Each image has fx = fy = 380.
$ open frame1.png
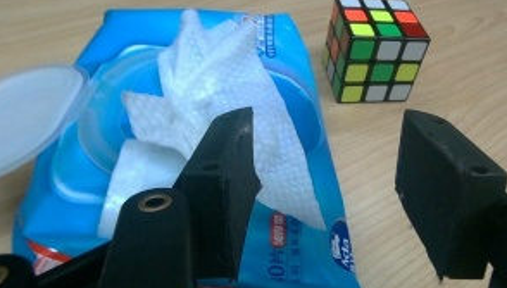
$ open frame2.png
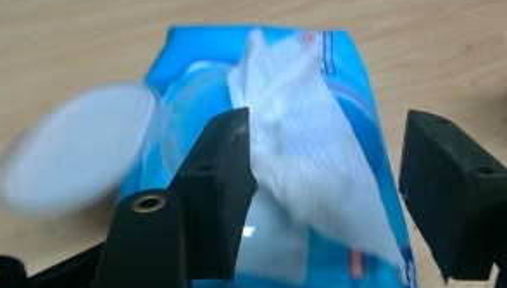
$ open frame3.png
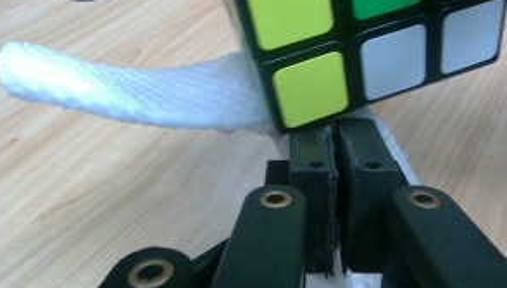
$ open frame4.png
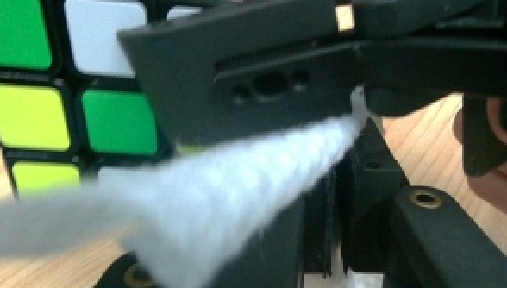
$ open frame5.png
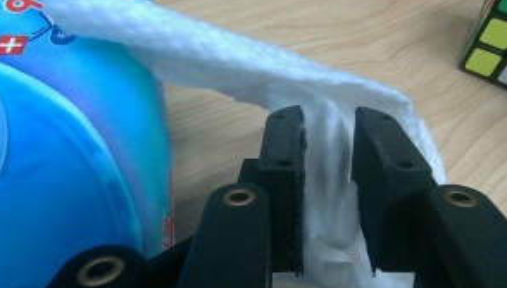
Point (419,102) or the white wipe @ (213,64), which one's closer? The white wipe @ (213,64)
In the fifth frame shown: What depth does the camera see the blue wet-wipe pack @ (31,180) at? 8.2cm
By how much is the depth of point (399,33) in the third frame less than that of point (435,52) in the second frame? 24.8cm
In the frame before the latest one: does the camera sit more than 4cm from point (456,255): Yes
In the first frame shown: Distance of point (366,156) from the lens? 23.9cm
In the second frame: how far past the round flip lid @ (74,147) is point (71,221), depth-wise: 4.3cm
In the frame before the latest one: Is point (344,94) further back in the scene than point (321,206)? No
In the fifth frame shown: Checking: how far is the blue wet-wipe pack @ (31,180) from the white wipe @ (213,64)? 4.6cm
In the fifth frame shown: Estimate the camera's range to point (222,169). 15.6cm
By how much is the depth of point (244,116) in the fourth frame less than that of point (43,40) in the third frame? 23.5cm
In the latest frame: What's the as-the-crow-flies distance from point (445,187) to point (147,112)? 7.7cm
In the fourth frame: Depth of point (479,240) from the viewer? 6.5cm
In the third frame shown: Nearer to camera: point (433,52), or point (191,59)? Point (433,52)
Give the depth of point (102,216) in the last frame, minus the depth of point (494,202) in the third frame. -9.7cm
